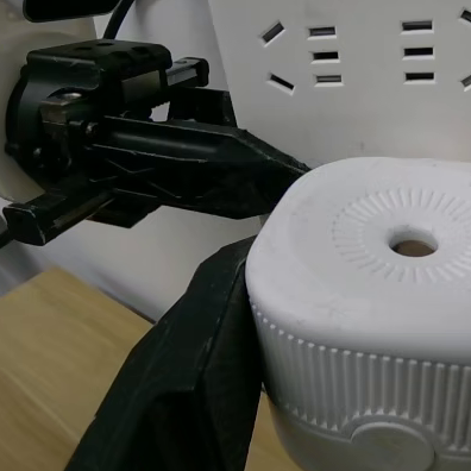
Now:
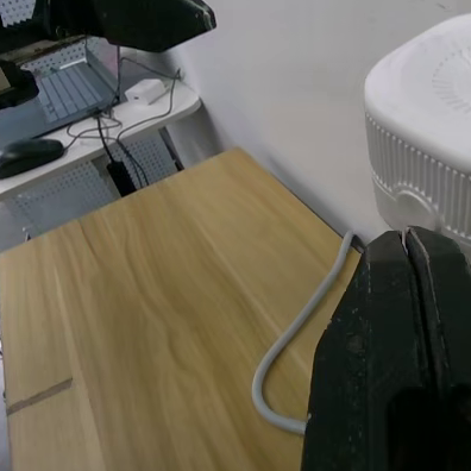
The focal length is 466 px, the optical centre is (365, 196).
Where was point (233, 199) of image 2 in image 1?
[56, 332]
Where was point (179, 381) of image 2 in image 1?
out of view
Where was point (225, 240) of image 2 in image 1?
[49, 388]
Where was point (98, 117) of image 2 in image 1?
out of view
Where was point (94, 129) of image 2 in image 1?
out of view
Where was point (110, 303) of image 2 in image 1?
out of view
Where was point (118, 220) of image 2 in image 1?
out of view
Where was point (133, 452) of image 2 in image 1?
out of view
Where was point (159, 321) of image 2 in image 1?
out of view
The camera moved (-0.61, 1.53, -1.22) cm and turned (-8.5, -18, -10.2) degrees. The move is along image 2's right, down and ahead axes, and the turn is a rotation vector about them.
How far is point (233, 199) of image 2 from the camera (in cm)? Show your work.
Match in image 1: (56, 332)
Lens distortion: too large to triangulate
Depth by eye ≈ 59.2 cm
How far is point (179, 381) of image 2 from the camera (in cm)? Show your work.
Match in image 1: out of view, so can't triangulate
Depth by eye ≈ 38.8 cm
